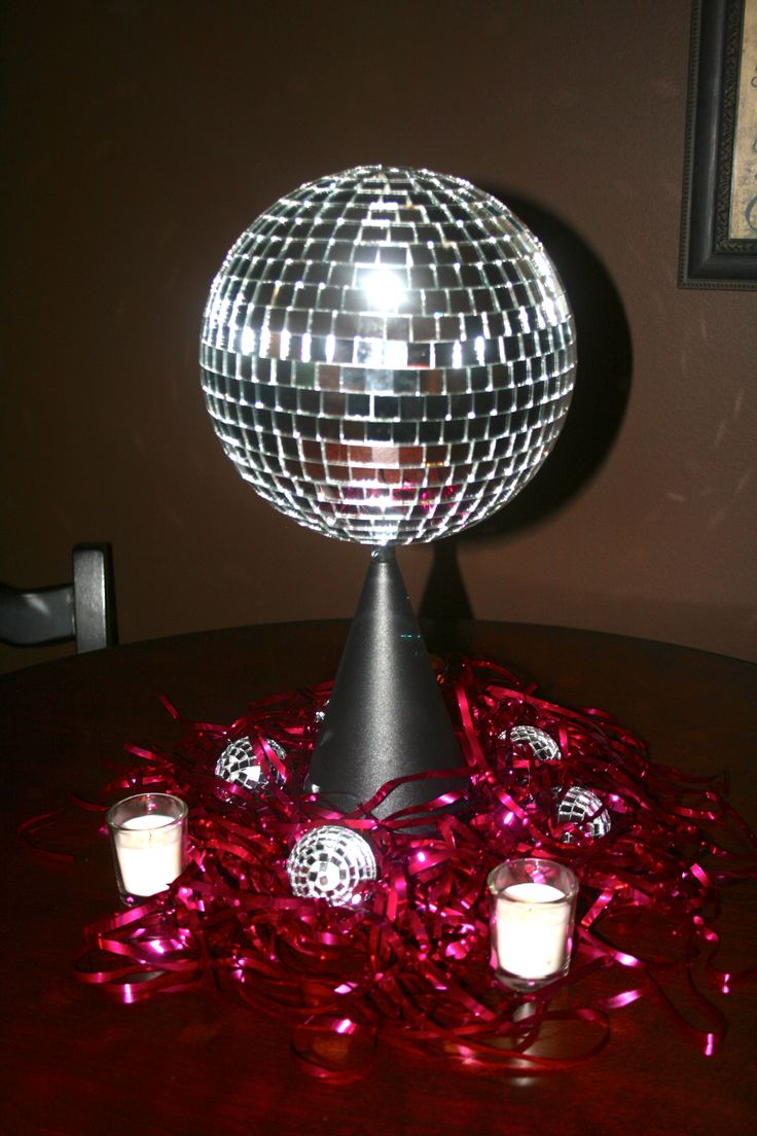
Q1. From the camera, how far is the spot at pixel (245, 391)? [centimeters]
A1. 99.9 centimeters

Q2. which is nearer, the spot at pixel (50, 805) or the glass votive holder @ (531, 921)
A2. the glass votive holder @ (531, 921)

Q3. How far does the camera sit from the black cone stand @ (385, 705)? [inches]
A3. 42.1 inches

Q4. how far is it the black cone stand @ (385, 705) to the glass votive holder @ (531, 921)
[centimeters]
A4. 18.0 centimeters

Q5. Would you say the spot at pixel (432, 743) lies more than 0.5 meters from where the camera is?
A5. yes

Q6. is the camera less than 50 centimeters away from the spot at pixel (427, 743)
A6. no

